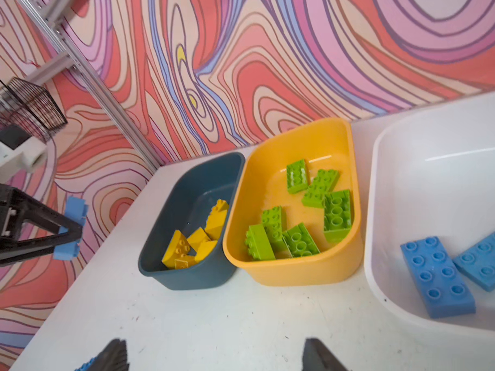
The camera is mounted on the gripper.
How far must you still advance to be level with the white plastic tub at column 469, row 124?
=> Moving straight along its axis, the tool tip reaches the level of the white plastic tub at column 469, row 124 after 23.9 cm.
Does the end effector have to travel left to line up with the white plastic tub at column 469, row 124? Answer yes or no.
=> no
